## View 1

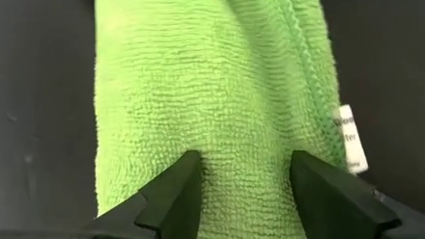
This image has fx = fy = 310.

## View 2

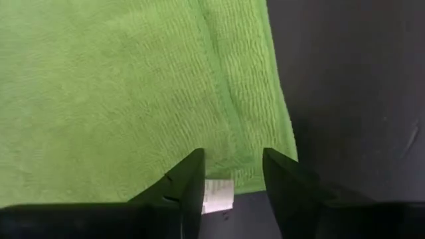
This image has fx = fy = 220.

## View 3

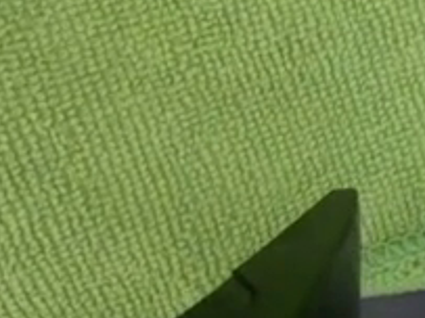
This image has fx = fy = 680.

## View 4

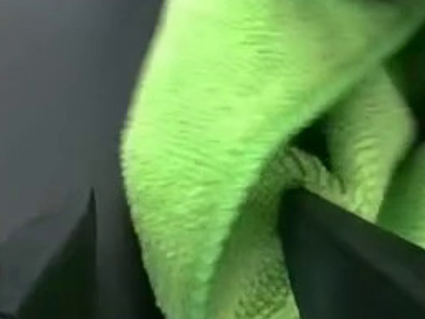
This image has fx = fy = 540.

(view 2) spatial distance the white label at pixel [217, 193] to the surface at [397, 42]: 0.130 m
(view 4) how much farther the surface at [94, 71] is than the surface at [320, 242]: 0.057 m
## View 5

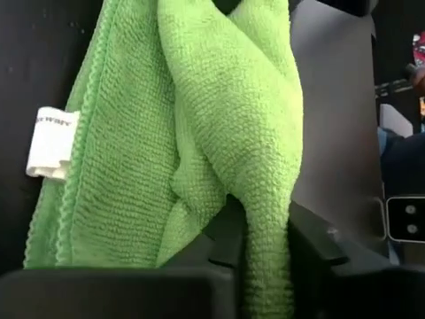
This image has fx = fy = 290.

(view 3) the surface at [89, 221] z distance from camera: 0.147 m
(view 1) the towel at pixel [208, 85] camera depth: 0.107 m
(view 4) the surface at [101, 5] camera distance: 0.160 m
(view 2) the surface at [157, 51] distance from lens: 0.112 m
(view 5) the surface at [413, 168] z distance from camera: 0.696 m
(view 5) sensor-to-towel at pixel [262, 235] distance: 0.082 m
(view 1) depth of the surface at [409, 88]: 0.117 m
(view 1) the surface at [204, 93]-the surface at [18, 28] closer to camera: the surface at [204, 93]
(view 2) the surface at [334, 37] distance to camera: 0.115 m
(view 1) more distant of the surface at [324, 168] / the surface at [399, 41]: the surface at [399, 41]
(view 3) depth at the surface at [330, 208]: 0.097 m
